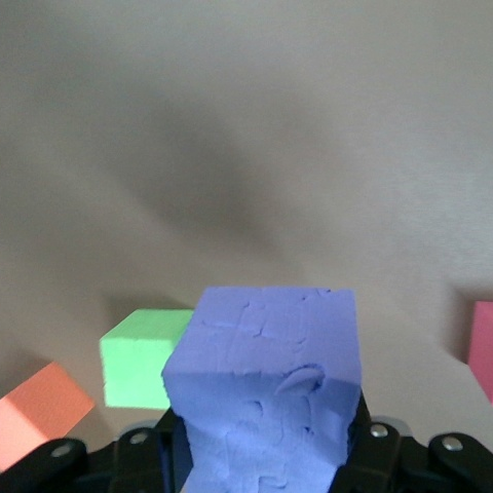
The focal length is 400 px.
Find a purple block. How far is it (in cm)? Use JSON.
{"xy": [261, 374], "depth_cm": 11.9}
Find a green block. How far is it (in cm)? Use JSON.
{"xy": [136, 349], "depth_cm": 30.5}
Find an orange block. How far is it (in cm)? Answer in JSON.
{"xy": [40, 411], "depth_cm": 34.9}
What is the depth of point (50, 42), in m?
0.317
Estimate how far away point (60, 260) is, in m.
0.359
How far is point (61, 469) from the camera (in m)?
0.098
